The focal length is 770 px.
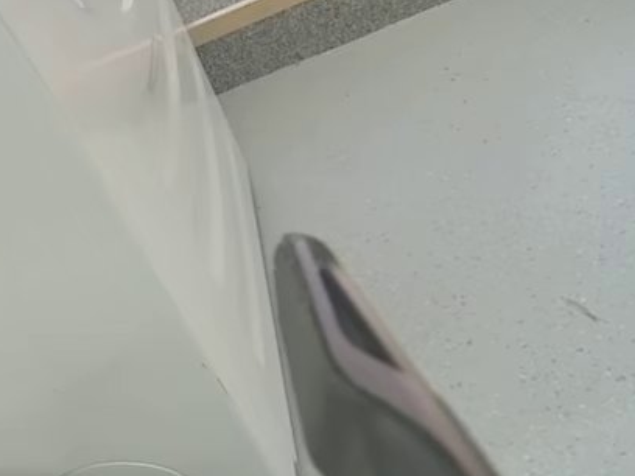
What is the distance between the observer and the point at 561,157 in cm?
80.9

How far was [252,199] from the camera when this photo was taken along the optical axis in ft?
2.874

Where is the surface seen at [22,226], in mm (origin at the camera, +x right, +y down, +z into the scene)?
(-149, -4, 374)

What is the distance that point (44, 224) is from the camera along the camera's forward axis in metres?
0.375

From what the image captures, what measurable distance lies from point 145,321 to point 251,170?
0.524m

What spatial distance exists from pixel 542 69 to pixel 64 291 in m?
0.668

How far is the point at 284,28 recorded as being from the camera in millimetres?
1041

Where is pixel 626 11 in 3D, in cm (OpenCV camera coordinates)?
(33.8, -25.6, 94.2)

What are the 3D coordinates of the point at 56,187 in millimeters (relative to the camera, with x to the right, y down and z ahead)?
(-127, -23, 362)

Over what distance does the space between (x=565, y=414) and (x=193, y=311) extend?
1.010 feet

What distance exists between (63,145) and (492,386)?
42.5 centimetres

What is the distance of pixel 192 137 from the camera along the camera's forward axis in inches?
25.18

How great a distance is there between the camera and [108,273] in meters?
0.404

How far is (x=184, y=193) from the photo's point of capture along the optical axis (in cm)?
52.9

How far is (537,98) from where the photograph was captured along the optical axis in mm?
884

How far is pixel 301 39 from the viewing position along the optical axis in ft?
3.464

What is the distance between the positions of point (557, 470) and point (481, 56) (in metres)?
0.521

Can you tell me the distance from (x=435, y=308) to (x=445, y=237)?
8.5 cm
